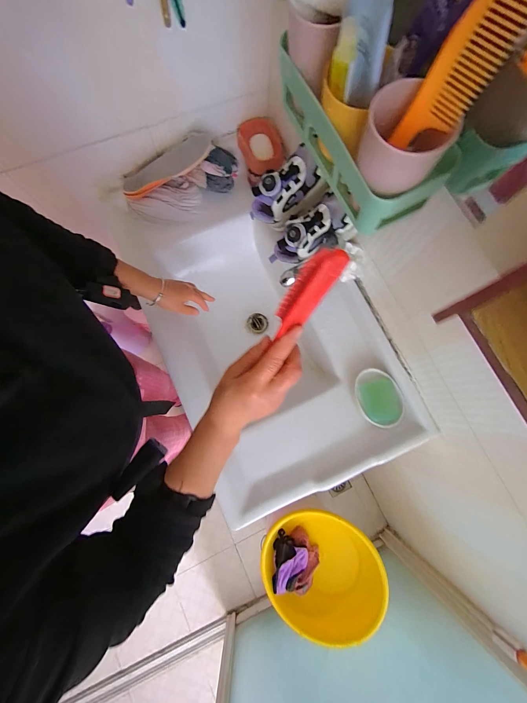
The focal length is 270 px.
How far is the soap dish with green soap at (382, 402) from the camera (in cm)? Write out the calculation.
Edges: (379, 369), (379, 427)
Real size across the line of sight ≈ 12.2 cm
Apparent size = 427 - 369 = 58 px
Depth = focal length * real size / apparent size = 270 * 12.2 / 58 = 56.8 cm
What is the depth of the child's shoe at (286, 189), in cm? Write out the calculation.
Edges: (252, 216), (316, 164)
Real size across the line of sight ≈ 16.7 cm
Apparent size = sqrt((316 - 252)^2 + (216 - 164)^2) = 82 px
Depth = focal length * real size / apparent size = 270 * 16.7 / 82 = 55.0 cm
